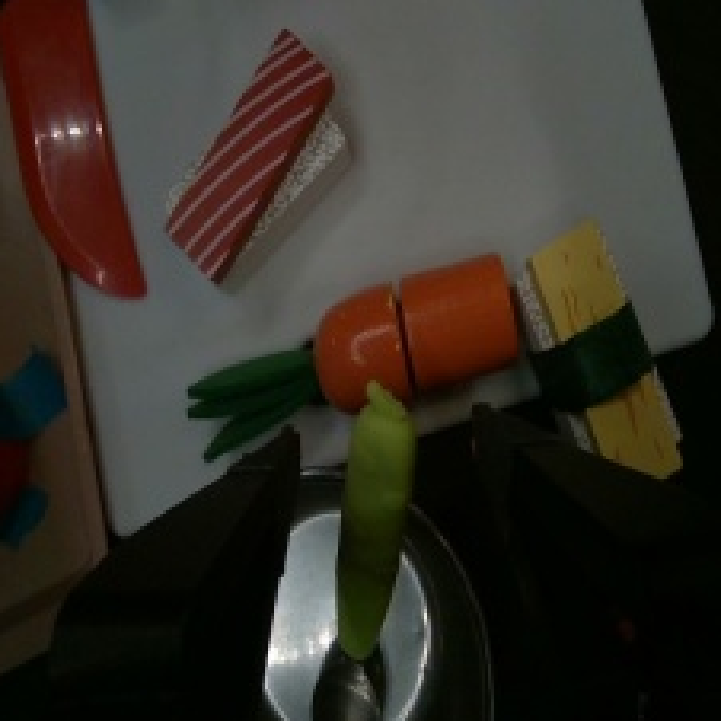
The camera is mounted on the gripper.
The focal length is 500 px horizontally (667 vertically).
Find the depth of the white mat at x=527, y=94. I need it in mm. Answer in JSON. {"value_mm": 224}
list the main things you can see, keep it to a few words toy carrot, sushi pieces, green pod, white board, metal bowl
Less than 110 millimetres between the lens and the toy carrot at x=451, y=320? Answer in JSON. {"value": false}
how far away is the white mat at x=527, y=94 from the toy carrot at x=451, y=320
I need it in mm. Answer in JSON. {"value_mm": 97}
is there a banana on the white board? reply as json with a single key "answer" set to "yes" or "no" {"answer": "no"}
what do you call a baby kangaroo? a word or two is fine a joey
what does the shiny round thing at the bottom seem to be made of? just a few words shiny metal
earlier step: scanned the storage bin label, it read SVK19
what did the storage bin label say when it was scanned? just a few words SVK19
